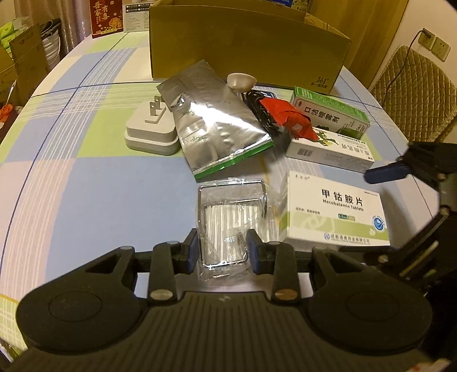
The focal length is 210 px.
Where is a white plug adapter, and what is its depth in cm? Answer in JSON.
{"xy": [151, 129], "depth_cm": 20.6}
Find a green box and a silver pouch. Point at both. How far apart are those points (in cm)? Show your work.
Green box: pixel (328, 112), depth ≈ 24.0 cm
Silver pouch: pixel (217, 129), depth ≈ 20.2 cm
Gap across the image ≈ 14.6 cm
Depth gap = 24.0 - 20.2 = 3.8 cm
Total distance = √(gap across the image² + depth gap²) = √(14.6² + 3.8²) = 15.1 cm
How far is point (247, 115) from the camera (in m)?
0.207
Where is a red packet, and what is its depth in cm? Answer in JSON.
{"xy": [288, 117], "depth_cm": 20.5}
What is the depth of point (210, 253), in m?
0.144
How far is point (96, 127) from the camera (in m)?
0.236
